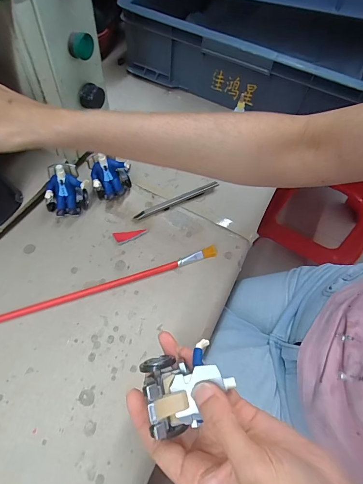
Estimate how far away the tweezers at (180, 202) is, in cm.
42.1
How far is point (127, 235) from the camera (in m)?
0.39
